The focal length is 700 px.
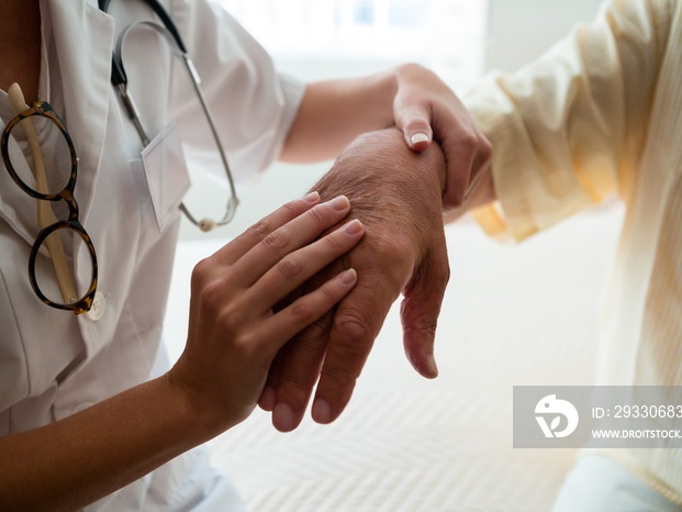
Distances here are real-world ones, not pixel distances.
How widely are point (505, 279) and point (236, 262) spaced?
1.05 meters

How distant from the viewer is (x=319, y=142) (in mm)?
1146

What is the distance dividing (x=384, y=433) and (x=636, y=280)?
46 cm

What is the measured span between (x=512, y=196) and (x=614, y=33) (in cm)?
28

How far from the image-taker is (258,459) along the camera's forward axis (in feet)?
3.68

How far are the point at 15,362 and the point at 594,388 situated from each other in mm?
880

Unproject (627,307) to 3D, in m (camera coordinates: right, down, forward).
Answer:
(0.43, 0.08, 1.05)

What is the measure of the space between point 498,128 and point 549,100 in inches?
3.8

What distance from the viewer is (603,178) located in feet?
3.56

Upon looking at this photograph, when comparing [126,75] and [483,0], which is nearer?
[126,75]

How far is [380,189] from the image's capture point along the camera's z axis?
81 cm

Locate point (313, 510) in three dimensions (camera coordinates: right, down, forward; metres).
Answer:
(-0.04, 0.37, 1.01)

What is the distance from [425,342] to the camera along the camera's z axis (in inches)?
29.1

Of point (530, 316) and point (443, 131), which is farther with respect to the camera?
point (530, 316)

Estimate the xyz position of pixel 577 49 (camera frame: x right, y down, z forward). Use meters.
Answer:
(0.36, -0.32, 1.08)

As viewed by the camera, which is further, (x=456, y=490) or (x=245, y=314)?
(x=456, y=490)

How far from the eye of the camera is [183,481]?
37.2 inches

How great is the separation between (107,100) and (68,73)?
0.16 feet

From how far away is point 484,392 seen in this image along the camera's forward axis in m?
1.26

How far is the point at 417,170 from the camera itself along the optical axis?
2.84 feet

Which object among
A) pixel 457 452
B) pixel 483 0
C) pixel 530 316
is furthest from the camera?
pixel 483 0

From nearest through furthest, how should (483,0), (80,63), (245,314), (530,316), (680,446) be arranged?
(245,314) → (80,63) → (680,446) → (530,316) → (483,0)

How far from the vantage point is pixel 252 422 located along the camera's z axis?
121cm
